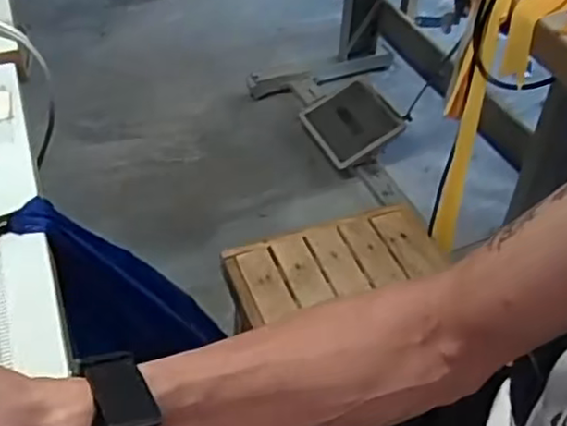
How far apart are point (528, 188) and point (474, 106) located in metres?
0.47

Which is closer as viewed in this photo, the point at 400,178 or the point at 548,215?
the point at 548,215

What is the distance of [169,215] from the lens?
61.54 inches

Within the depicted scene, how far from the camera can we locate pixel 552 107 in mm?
1300

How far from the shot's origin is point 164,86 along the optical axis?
1902 mm

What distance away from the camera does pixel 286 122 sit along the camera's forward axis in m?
1.93

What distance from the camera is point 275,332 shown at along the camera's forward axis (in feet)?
1.21

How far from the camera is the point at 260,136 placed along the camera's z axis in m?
1.86

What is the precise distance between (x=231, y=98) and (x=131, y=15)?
2.316ft

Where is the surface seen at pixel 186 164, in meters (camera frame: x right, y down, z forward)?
(-0.247, -0.123, 1.719)

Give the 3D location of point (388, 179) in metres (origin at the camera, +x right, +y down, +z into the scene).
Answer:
(0.268, -0.085, 1.691)

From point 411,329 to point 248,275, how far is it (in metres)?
0.54

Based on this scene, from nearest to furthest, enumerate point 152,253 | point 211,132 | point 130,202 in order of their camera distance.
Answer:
point 152,253 < point 130,202 < point 211,132

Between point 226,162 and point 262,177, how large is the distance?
11.1 centimetres

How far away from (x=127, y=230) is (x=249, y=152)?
45.8 cm

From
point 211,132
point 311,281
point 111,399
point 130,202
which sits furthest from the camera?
point 211,132

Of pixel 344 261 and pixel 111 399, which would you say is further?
pixel 344 261

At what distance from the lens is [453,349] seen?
1.277 feet

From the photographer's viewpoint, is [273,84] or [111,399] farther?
[273,84]

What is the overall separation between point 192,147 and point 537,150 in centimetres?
87.5

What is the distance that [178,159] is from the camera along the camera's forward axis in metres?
1.73

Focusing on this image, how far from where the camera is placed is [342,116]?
168.7cm

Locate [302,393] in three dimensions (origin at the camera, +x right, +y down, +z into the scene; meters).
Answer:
(0.010, 0.096, 0.357)
